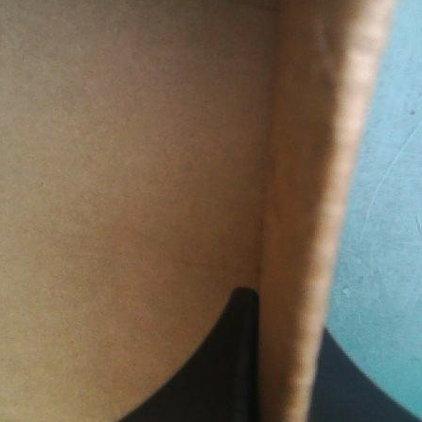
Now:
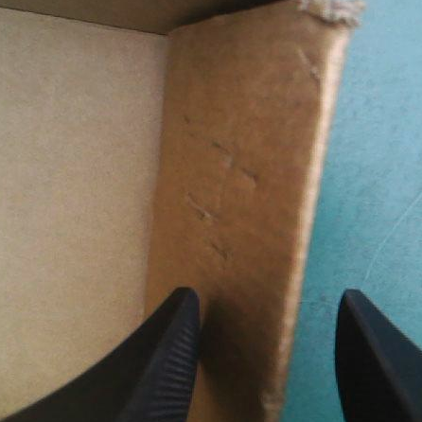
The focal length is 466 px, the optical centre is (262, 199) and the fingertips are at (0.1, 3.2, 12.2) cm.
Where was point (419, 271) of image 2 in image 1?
[413, 208]
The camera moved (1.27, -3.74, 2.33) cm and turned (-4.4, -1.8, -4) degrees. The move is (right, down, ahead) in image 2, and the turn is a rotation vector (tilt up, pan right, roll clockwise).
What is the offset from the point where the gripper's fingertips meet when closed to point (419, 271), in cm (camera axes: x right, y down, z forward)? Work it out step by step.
Same point in image 1: (413, 208)
Lens distortion: small
Without the rotation = (413, 208) rotated by (4.4, 1.8, 4) degrees = (430, 183)
Disparity in y = 183 − 271 = -88 px
Pixels from centre = 183 − 199 = -16 px
Depth = (focal length × move down − pixels from centre × move ahead) / disparity = (466 × (-3.74) − (-16) × 2.33) / (-88) = (-1742.84 − (-37.28)) / (-88) = -1705.56 / (-88) = 19.4 cm
Right of the camera = (x − centre x) × depth / focal length = (419 − 262) × 19.4 / 466 = 6.5 cm
Down from the camera = (y − centre y) × depth / focal length = (271 − 199) × 19.4 / 466 = 3.0 cm
Offset = (right, down, depth) − fingertips = (6.5, 3.0, 19.4) − (0.1, 3.2, 12.2) = (6.4, -0.2, 7.2) cm
Between the fingers? no
